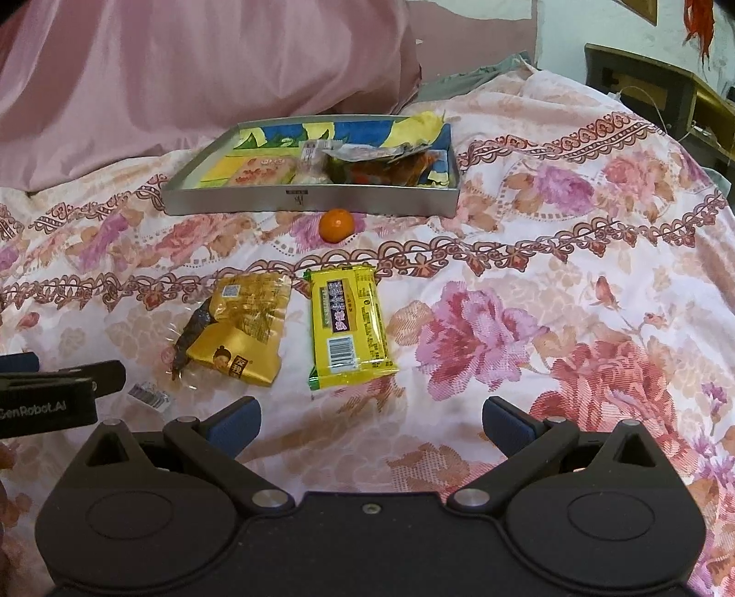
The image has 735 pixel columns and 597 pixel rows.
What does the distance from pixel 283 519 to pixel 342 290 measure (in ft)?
0.710

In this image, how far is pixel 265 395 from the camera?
0.656 feet

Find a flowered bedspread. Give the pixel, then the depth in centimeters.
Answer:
(528, 294), 26.4 centimeters

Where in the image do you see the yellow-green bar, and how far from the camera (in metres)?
(349,329), 0.234 metres

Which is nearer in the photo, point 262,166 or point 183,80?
point 262,166

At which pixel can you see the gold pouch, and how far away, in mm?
[244,333], 215 mm

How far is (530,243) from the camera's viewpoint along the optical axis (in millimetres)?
317

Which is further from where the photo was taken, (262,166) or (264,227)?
(262,166)

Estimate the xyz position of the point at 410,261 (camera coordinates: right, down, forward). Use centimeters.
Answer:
(3.3, -4.7, 28.7)

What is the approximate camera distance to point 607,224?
0.304 metres

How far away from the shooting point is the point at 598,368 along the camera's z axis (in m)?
0.190

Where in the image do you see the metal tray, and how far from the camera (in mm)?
(313, 202), 341 mm

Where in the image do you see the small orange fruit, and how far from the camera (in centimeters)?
(338, 225), 30.8 centimeters

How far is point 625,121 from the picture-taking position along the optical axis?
331mm

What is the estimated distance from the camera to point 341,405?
196mm

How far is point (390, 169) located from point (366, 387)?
0.255m

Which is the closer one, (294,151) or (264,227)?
(264,227)

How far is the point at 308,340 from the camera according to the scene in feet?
0.770

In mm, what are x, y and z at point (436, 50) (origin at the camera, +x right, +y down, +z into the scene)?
(159, -652, 641)

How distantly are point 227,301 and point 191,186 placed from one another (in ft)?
0.868

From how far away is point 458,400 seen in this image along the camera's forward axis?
7.66 inches

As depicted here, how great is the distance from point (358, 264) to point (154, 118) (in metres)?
0.633
